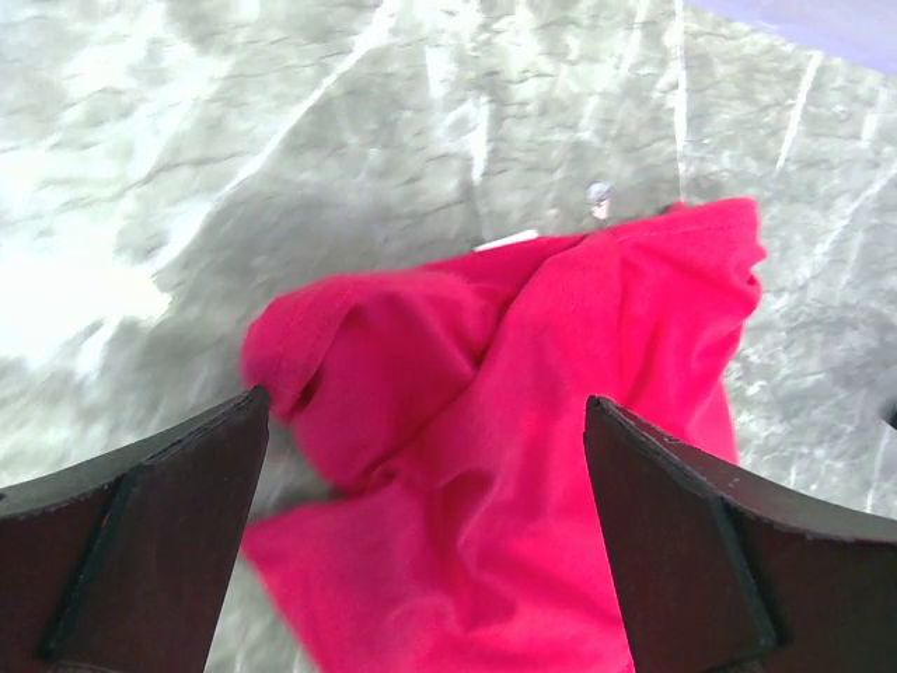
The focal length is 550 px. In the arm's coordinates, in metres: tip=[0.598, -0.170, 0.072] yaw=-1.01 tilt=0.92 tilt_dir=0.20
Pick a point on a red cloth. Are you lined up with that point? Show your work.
Red cloth: at (430, 386)
Where the gripper would land if lowered straight down: (384, 388)
Offset right in the picture ≈ 0.016 m
Offset up in the picture ≈ 0.001 m
Picture right, in the arm's axes = (cos(yaw), sin(yaw)) = (cos(-1.01), sin(-1.01)) = (0.532, -0.847)
Picture up, in the arm's axes = (-sin(yaw), cos(yaw)) = (0.847, 0.532)
Move = offset right × picture right + offset up × picture up = 0.016 × (0.532, -0.847) + 0.001 × (0.847, 0.532) = (0.009, -0.013) m
New position = tip + move = (0.598, -0.170) + (0.009, -0.013) = (0.607, -0.183) m
Length of the move = √(0.009² + (-0.013)²) = 0.016 m
Lined up (within 0.02 m)? 0.016 < 0.02, so yes
